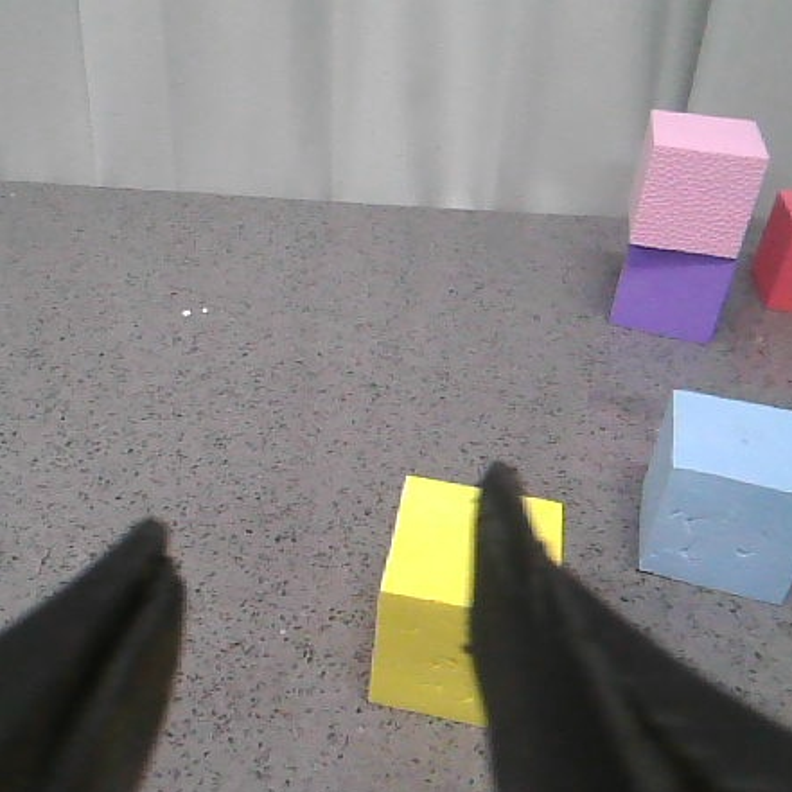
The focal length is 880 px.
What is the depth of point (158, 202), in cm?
68.1
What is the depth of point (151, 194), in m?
0.693
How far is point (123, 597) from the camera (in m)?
0.093
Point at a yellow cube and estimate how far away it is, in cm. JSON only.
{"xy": [442, 598], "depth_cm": 29.1}
